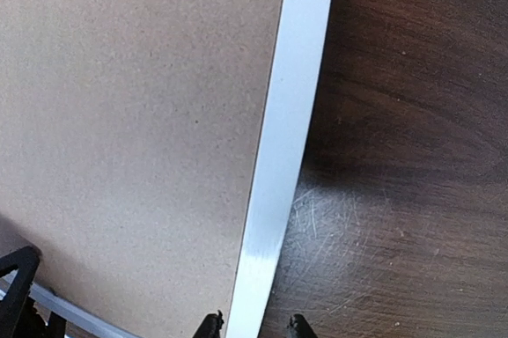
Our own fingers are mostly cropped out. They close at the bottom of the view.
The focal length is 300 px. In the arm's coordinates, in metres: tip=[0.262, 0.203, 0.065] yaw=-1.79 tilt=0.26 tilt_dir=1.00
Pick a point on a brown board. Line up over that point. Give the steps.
Brown board: pixel (116, 75)
Where the gripper would land: (272, 270)
Offset right in the picture ≈ -0.075 m
Offset up in the picture ≈ 0.085 m
Picture right, in the arm's axes = (cos(yaw), sin(yaw)) = (cos(-1.79), sin(-1.79)) = (-0.217, -0.976)
Picture up, in the arm's axes = (-sin(yaw), cos(yaw)) = (0.976, -0.217)
Move = offset right × picture right + offset up × picture up = -0.075 × (-0.217, -0.976) + 0.085 × (0.976, -0.217) = (0.099, 0.055) m
Target = tip + move = (0.262, 0.203) + (0.099, 0.055) = (0.361, 0.258) m
Distance to move = √(0.099² + 0.055²) = 0.113 m
Lined up already (within 0.02 m)? 0.113 ≥ 0.02, so no
